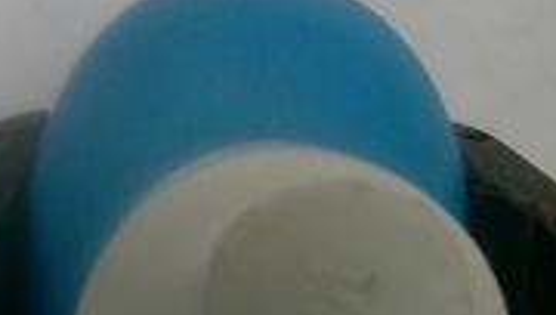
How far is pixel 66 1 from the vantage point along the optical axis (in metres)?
0.22

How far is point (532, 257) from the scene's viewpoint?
0.09 m

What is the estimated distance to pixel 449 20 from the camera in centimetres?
24.6

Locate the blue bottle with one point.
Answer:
(248, 84)

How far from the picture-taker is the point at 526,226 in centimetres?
8.9

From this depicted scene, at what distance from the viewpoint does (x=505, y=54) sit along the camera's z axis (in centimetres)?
25.0

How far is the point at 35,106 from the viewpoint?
223mm

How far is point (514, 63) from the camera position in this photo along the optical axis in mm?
251

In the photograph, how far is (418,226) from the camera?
0.06 m
